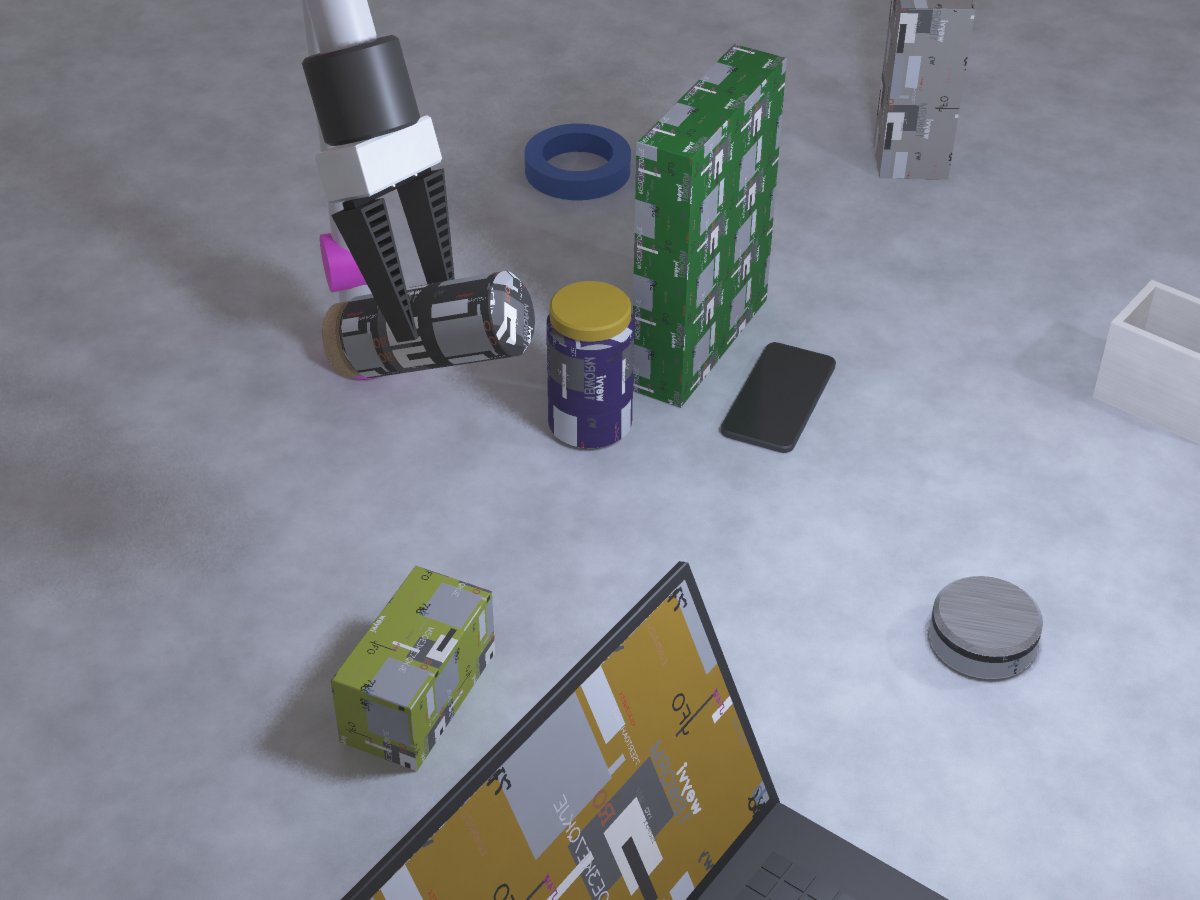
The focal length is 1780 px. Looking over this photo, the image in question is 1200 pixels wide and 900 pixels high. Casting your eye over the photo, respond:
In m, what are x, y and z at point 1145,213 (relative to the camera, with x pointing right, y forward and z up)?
(0.572, 1.862, 0.248)

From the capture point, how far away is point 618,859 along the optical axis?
1156 millimetres

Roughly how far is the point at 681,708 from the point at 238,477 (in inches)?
21.08

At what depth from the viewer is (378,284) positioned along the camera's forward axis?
1.22 m

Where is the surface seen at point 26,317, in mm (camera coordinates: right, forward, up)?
(-555, 1720, 128)

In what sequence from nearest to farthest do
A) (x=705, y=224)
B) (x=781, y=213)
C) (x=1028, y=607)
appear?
(x=1028, y=607), (x=705, y=224), (x=781, y=213)

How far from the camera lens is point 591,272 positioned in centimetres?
178.0

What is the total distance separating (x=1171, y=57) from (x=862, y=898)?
127.7 centimetres

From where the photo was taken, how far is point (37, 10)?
2.18 meters

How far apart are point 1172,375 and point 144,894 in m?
0.96

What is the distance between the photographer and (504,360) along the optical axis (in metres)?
1.68

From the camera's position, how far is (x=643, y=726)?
3.832 feet

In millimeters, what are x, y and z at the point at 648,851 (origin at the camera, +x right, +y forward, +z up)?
(32, 1178, -266)

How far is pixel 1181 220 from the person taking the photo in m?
1.85

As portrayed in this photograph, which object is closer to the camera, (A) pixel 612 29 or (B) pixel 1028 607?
(B) pixel 1028 607

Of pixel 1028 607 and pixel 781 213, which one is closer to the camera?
pixel 1028 607

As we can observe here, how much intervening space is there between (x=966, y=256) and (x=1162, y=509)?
0.39 m

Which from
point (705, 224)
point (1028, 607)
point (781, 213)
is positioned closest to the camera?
point (1028, 607)

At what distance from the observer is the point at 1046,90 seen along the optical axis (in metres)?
2.05

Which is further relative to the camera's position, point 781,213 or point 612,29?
point 612,29

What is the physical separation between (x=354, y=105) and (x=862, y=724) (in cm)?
59.2

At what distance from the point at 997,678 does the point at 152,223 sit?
3.245 feet

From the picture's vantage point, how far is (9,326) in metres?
1.71
